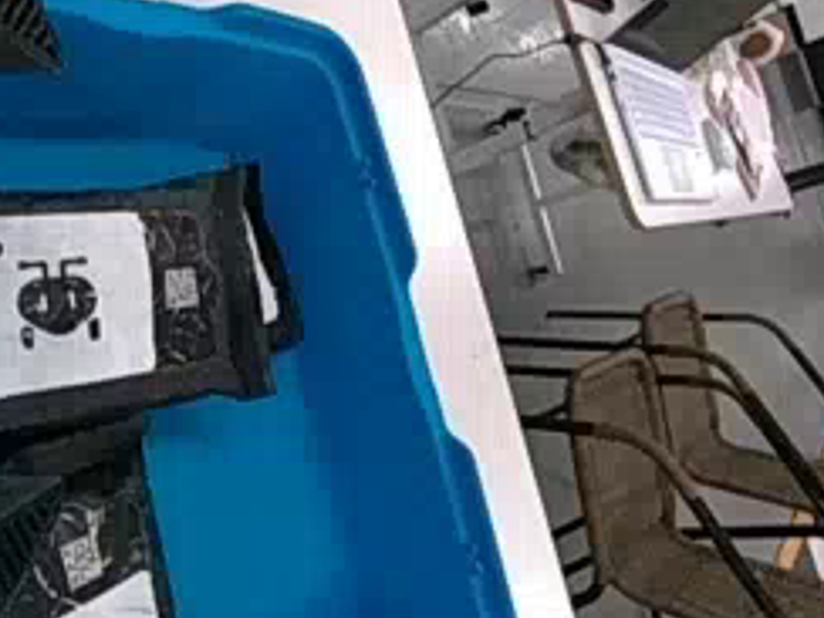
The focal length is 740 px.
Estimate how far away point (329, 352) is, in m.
0.357
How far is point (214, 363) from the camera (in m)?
0.273
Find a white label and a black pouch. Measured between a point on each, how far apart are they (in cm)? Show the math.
White label: at (15, 359), depth ≈ 22.4 cm
Black pouch: at (62, 309), depth ≈ 23.5 cm
Difference in the image plane ≈ 1.8 cm
Depth difference = 23.5 - 22.4 = 1.1 cm
Straight-line distance = √(difference in the image plane² + depth difference²) = √(1.8² + 1.1²) = 2.1 cm
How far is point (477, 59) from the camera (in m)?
2.318
